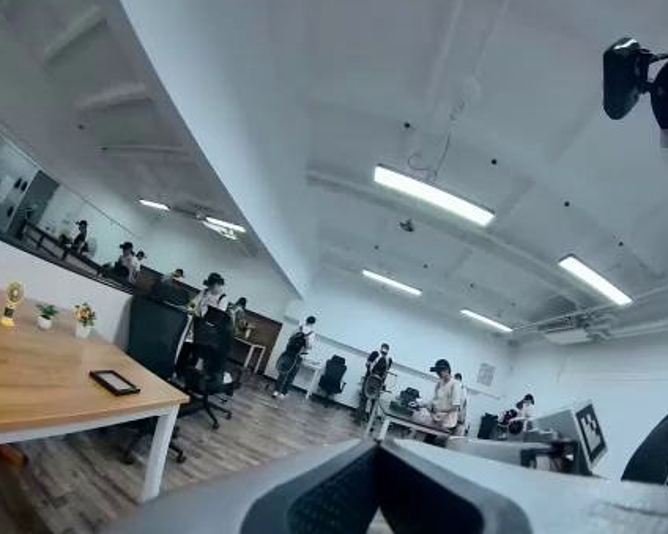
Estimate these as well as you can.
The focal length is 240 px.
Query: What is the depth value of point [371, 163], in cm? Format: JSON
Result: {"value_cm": 318.0}
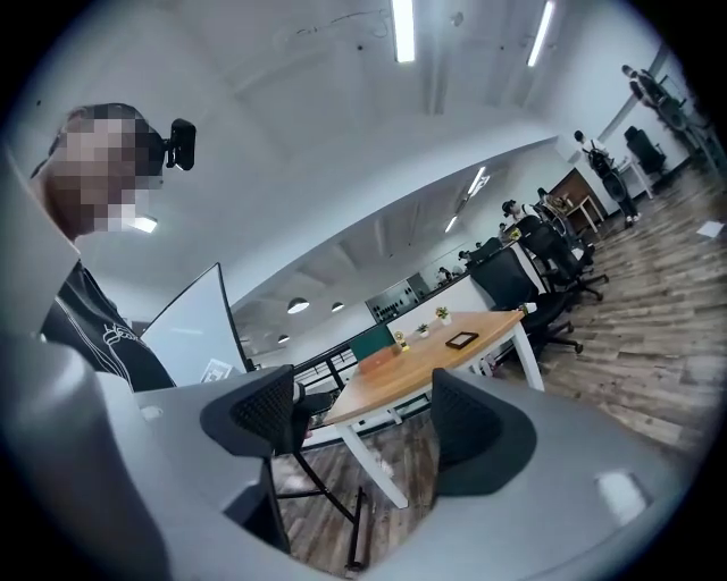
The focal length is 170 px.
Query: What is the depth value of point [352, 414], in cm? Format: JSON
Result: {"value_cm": 62.9}
